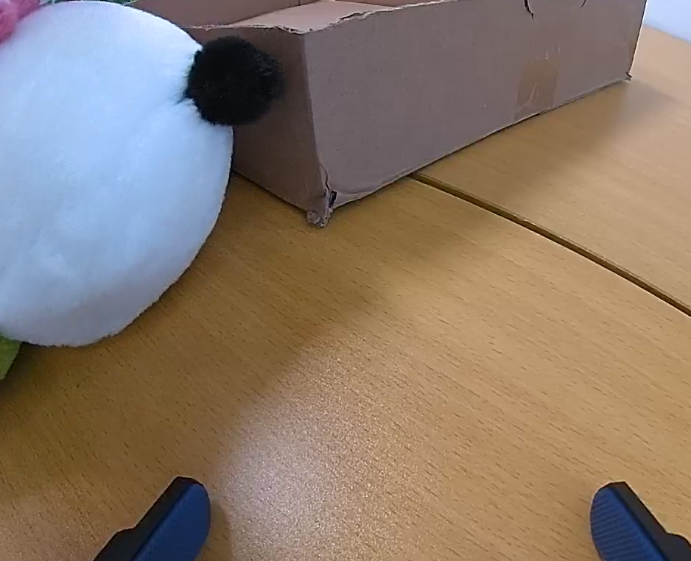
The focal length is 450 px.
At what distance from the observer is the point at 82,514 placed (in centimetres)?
10.7

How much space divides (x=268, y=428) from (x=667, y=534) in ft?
0.35

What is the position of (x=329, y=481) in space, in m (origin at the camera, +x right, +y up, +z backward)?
(-0.005, -0.053, -0.111)

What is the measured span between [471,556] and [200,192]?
12.8cm

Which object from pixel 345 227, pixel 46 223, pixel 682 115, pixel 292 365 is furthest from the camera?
pixel 682 115

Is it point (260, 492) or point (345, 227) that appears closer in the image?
point (260, 492)

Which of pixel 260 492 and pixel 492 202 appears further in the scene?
pixel 492 202

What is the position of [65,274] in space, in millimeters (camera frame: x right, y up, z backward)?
(-78, 5, -109)

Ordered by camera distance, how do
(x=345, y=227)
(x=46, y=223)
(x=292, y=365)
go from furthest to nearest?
(x=345, y=227) > (x=292, y=365) > (x=46, y=223)

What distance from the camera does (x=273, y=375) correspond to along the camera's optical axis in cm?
13.8

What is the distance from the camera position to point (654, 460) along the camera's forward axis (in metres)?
0.10

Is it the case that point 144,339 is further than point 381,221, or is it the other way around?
point 381,221

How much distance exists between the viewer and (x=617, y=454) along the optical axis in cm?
10.5

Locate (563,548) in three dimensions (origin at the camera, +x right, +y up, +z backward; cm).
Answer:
(5.4, -6.6, -9.0)

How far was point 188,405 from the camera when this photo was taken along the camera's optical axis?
0.434 ft

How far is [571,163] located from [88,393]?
0.25 metres

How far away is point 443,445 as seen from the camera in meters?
0.12

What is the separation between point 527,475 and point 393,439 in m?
0.04

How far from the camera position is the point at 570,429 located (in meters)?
0.11

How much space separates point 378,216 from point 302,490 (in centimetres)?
11.8

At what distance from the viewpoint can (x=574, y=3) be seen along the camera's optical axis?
8.05 inches

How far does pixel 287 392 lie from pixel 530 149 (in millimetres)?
187

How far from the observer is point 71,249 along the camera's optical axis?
107mm
